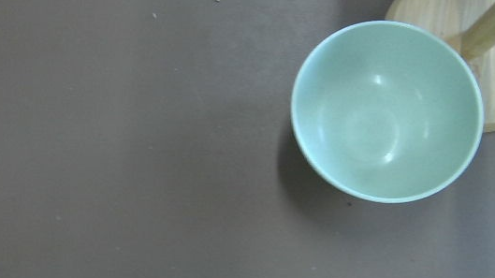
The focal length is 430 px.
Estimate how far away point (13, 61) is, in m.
0.38
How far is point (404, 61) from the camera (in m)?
0.33
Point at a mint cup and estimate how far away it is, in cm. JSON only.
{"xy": [386, 109], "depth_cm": 35.1}
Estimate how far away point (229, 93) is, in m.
0.37
